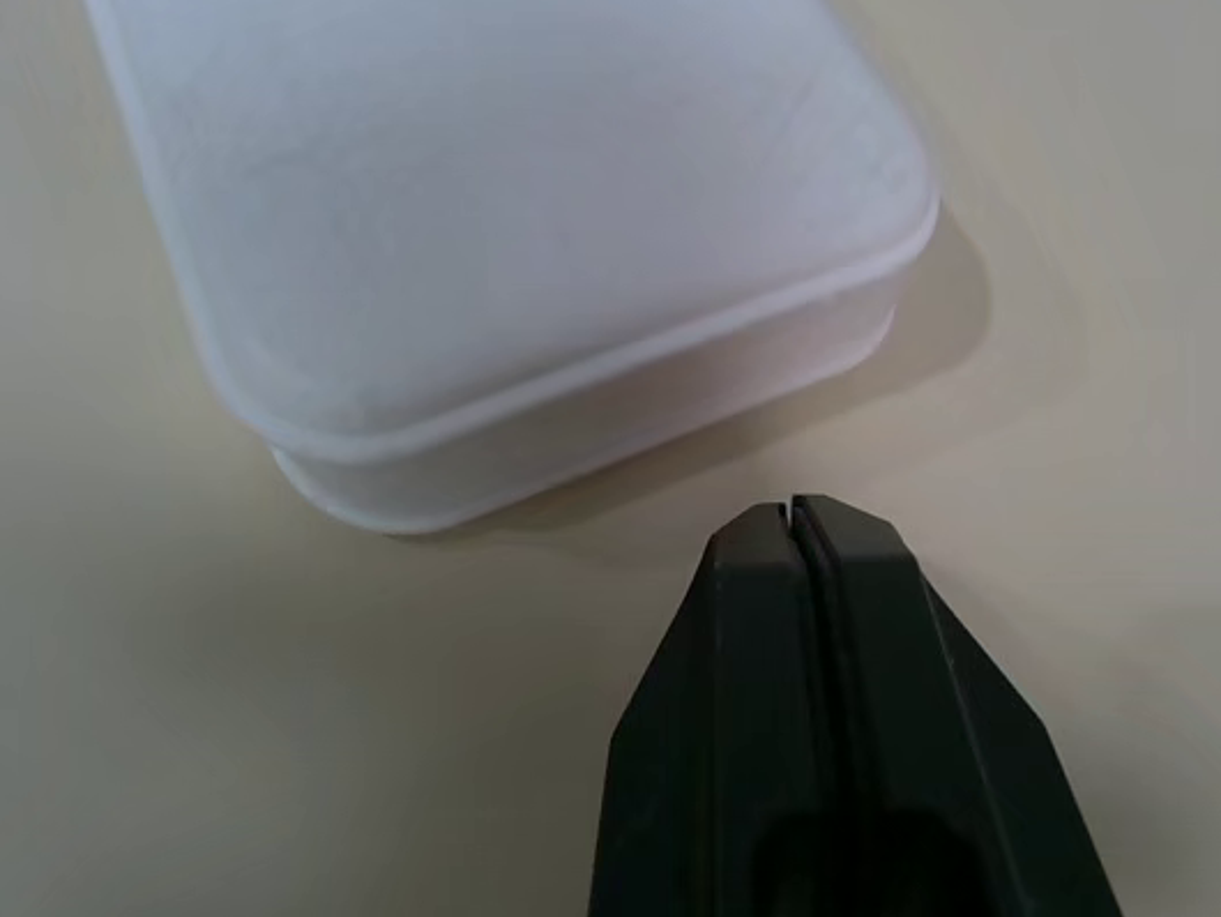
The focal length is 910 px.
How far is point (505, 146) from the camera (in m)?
0.093
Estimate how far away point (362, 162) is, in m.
0.090
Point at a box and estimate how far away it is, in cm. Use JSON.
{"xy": [505, 176], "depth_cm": 9.1}
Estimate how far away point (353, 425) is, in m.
0.080
